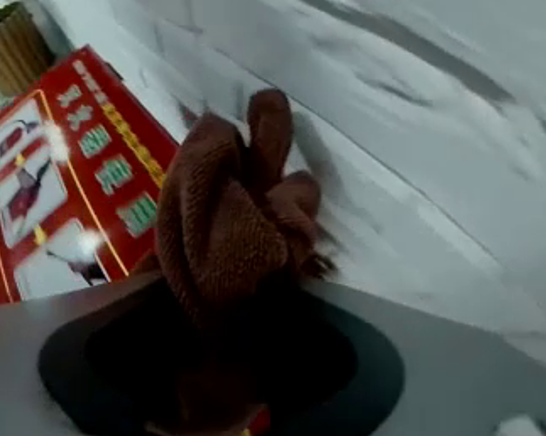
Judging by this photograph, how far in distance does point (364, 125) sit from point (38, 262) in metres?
0.193

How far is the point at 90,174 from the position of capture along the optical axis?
0.131 meters

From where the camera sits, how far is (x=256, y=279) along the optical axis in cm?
8.5

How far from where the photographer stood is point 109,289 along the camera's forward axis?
0.071m

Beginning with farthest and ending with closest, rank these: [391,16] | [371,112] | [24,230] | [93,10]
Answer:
1. [93,10]
2. [24,230]
3. [371,112]
4. [391,16]

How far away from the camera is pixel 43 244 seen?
120 millimetres

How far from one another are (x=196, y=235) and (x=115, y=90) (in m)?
0.149

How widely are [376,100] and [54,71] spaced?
27.2 centimetres

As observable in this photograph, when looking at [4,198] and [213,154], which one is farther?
[4,198]

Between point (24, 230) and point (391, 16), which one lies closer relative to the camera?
point (391, 16)

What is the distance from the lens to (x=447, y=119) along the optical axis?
78 mm

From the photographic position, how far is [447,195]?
0.103m

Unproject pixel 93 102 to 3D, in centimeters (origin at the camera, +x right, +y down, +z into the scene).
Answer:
(-13.2, -8.2, 14.6)

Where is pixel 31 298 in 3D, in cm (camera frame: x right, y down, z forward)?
(-13.7, 5.6, 11.2)

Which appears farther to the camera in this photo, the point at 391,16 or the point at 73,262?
the point at 73,262

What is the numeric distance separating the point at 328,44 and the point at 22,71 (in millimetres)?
1545

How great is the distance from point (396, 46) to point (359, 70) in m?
0.019

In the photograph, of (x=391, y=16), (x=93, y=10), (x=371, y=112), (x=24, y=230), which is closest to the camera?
(x=391, y=16)

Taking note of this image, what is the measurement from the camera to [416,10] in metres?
0.056

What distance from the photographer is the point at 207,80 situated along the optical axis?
0.177 metres

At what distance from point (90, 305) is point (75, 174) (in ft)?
0.370

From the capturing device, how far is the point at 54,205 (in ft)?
0.413

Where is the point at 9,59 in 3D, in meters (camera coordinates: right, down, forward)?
(-1.235, -0.685, 0.658)
